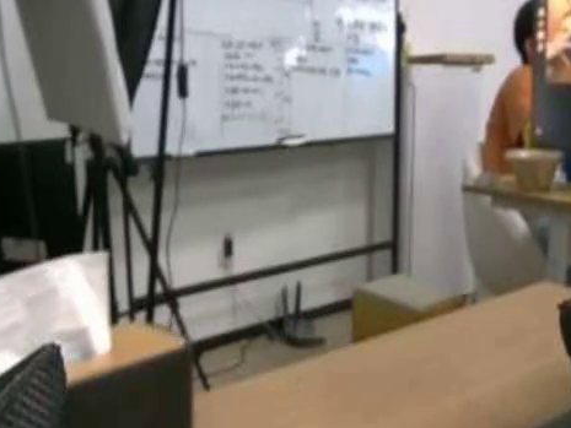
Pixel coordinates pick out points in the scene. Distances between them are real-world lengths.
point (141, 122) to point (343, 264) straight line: 140.4 centimeters
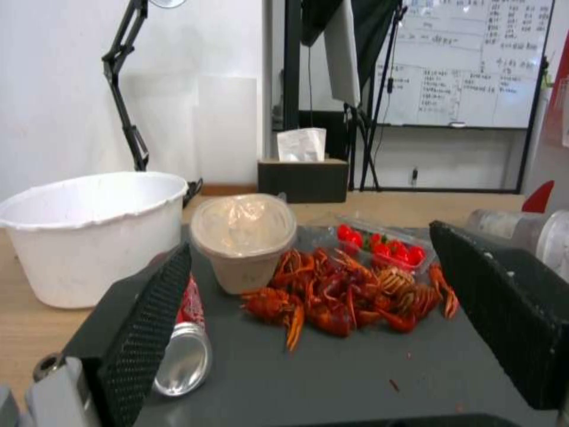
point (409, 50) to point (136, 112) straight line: 228.9 centimeters
